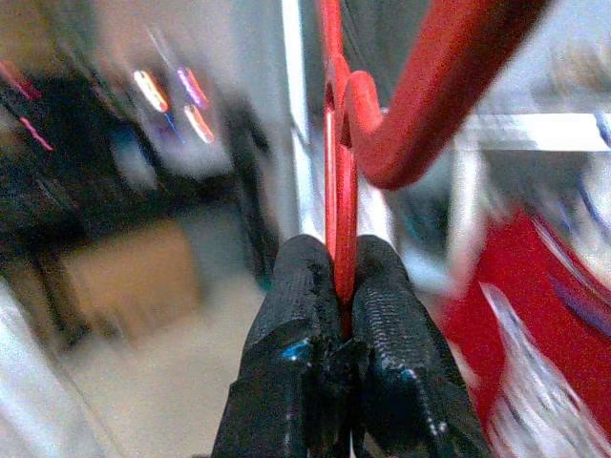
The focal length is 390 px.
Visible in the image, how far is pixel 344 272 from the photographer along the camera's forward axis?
2.99 inches

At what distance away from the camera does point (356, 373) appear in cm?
6.1

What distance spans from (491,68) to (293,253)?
48 mm

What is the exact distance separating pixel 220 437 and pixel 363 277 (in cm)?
3.7

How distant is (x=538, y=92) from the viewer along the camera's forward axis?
0.909m

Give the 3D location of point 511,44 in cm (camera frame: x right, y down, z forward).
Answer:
(2.5, -2.1, 4.5)

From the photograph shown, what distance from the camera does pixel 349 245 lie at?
7.8cm

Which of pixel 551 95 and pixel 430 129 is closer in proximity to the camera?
pixel 430 129

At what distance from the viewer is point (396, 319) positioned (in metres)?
0.064

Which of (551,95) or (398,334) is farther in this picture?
(551,95)

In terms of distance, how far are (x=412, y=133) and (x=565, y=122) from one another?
3.513ft

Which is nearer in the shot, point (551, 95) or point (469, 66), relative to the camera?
point (469, 66)

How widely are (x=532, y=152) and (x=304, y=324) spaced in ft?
3.601

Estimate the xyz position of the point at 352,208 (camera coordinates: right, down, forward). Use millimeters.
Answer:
(10, -3, 79)

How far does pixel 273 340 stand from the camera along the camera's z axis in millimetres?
60

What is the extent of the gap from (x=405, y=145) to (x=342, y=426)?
0.044 metres

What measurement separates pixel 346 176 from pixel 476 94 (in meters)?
0.033

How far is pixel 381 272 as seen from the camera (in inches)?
2.96

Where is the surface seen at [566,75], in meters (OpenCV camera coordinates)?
(0.598, -0.337, 0.868)

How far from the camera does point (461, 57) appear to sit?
0.045 m

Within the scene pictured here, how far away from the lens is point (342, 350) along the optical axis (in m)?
0.061
